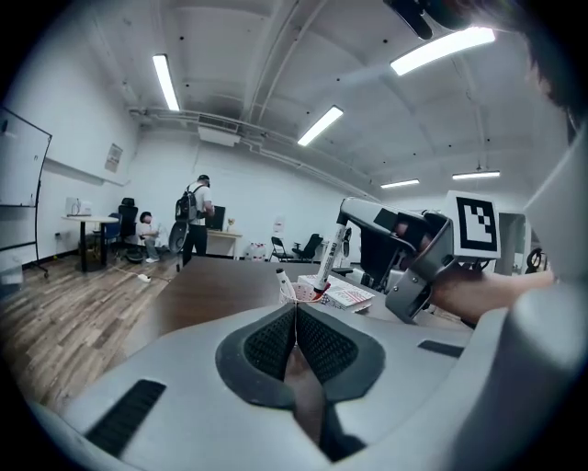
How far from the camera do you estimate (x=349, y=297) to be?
40.3 cm

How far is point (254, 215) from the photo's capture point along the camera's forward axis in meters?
3.508

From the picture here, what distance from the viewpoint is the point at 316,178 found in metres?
4.240

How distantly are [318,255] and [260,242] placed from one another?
1811 millimetres

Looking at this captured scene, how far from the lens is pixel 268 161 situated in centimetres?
354.6

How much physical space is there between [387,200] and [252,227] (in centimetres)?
528.3

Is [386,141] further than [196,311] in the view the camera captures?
Yes

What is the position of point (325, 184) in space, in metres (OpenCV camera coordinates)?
(1.020, -1.676, 4.407)

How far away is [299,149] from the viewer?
12.265ft

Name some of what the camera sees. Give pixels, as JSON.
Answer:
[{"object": "pinkish mesh pen holder", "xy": [304, 295]}]

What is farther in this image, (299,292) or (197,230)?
(197,230)

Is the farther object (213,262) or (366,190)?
(366,190)

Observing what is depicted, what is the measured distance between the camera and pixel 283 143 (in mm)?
3502

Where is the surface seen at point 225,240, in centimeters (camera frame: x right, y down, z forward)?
(-170.0, 14.0, 319.8)

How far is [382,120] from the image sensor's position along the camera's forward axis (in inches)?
88.60

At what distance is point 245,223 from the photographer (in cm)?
342.0

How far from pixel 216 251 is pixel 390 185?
5386 millimetres

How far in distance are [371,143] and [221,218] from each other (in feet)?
13.921
